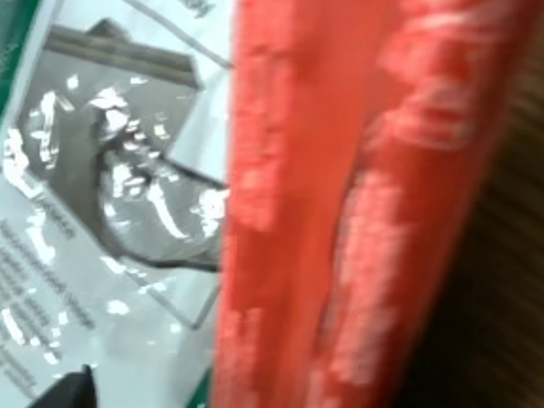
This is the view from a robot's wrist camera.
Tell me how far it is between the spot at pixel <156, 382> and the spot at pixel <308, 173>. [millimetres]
54 mm
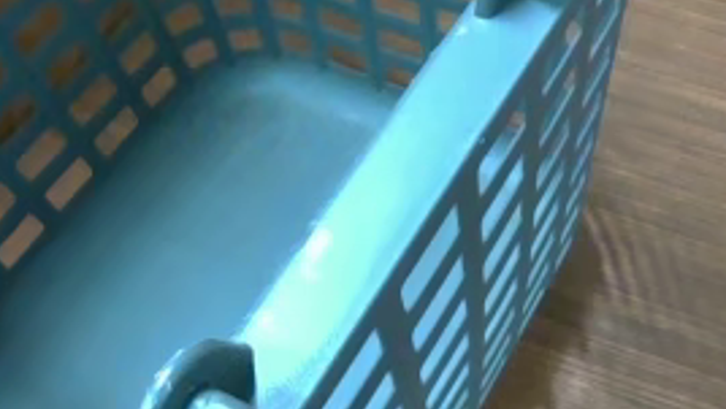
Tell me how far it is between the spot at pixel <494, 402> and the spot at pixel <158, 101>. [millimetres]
245 mm
